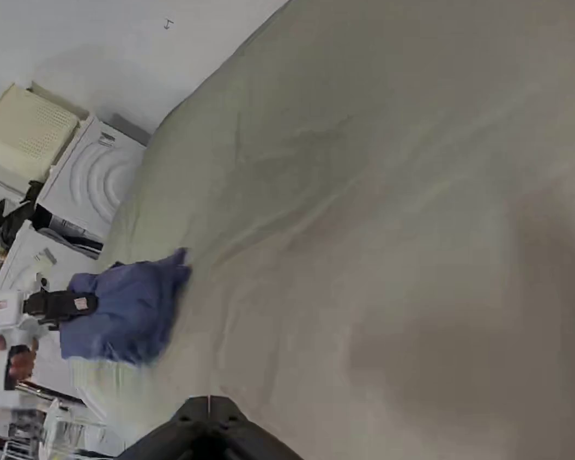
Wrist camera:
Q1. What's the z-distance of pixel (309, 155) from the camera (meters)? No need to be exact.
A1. approx. 0.31 m

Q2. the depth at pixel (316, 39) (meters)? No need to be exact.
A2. approx. 0.46 m

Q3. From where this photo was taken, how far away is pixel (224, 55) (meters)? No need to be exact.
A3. approx. 1.11 m

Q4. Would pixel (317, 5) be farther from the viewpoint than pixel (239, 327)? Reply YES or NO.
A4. YES

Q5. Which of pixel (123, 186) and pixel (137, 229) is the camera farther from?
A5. pixel (123, 186)

